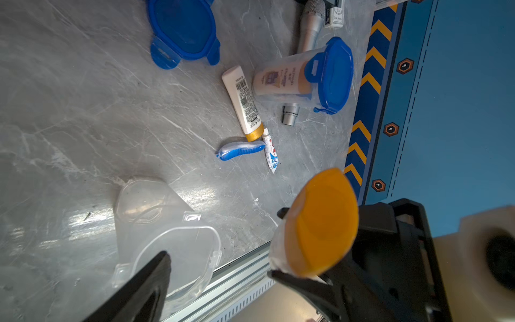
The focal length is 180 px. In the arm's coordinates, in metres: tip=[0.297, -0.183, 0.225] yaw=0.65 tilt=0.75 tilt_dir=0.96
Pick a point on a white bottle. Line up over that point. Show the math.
White bottle: pixel (233, 77)
Where the gripper would land: (149, 166)
Error right in the picture ≈ 0.124 m
Error up in the picture ≈ 0.114 m
Picture right, in the arm's axes = (cos(yaw), sin(yaw)) = (cos(0.65), sin(0.65)) = (0.796, 0.605)
Picture up, in the arm's axes = (-sin(yaw), cos(yaw)) = (-0.605, 0.796)
Move = error right × picture right + error up × picture up = 0.124 × (0.796, 0.605) + 0.114 × (-0.605, 0.796) = (0.030, 0.166) m
Goal = tip + move = (0.297, -0.183) + (0.030, 0.166) = (0.327, -0.017) m
Distance to move = √(0.030² + 0.166²) = 0.169 m
Lined up before moving (within 0.02 m)? 0.169 ≥ 0.02, so no
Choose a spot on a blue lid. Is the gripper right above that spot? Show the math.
Blue lid: pixel (331, 65)
Where the gripper would land: (149, 166)
Error right in the picture ≈ 0.188 m
Error up in the picture ≈ 0.120 m
Picture right, in the arm's axes = (cos(yaw), sin(yaw)) = (cos(0.65), sin(0.65)) = (0.796, 0.605)
Picture up, in the arm's axes = (-sin(yaw), cos(yaw)) = (-0.605, 0.796)
Move = error right × picture right + error up × picture up = 0.188 × (0.796, 0.605) + 0.120 × (-0.605, 0.796) = (0.077, 0.209) m
Goal = tip + move = (0.297, -0.183) + (0.077, 0.209) = (0.374, 0.026) m
Distance to move = √(0.077² + 0.209²) = 0.223 m
Lined up (within 0.02 m)? 0.223 ≥ 0.02, so no
